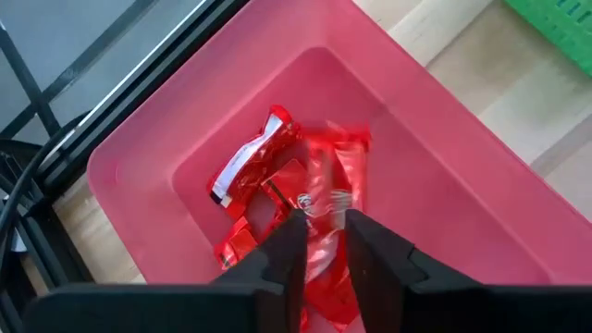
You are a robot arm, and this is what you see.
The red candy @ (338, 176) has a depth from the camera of 17 cm.
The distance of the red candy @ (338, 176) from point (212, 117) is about 12 cm.
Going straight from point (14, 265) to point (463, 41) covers 41 cm.
